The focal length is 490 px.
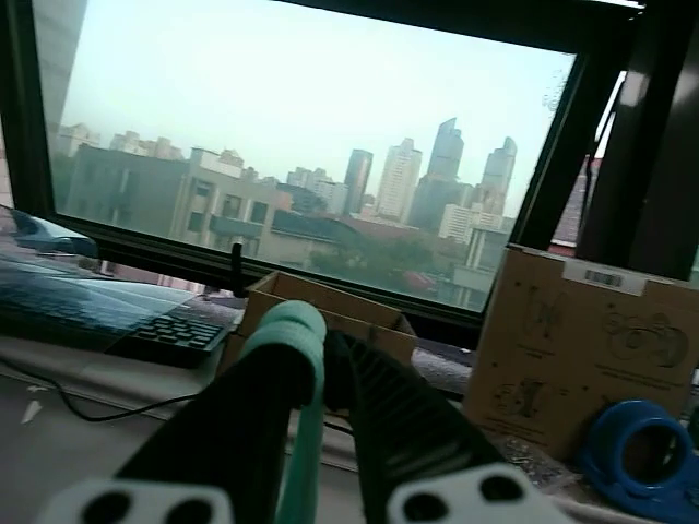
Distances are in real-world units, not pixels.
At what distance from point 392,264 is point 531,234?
18.2cm

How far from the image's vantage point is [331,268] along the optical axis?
2.220 ft

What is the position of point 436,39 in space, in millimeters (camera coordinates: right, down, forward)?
(106, -260, 595)

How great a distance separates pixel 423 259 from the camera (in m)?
0.662

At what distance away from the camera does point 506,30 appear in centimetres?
53.9

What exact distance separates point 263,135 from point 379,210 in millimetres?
182

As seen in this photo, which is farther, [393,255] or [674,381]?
[393,255]

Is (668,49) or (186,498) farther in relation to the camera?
(668,49)

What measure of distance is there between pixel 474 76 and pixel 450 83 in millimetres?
29

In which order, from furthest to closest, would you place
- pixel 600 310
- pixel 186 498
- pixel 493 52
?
pixel 493 52
pixel 600 310
pixel 186 498

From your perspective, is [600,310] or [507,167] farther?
[507,167]

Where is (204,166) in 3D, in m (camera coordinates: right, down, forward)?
(-0.194, -0.122, 0.671)

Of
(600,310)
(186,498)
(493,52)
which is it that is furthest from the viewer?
(493,52)

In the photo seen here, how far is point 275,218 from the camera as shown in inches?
26.61

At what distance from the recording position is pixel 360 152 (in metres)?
0.645

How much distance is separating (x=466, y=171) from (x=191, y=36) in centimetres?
39.1

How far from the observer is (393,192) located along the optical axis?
65.0 cm

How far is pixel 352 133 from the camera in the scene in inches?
25.26

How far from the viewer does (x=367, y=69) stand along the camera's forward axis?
0.620 metres

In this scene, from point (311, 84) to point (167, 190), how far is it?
244mm

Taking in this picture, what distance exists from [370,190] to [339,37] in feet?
0.630

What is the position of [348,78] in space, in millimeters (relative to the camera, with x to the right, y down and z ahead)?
(1, -225, 626)

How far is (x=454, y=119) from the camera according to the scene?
625mm
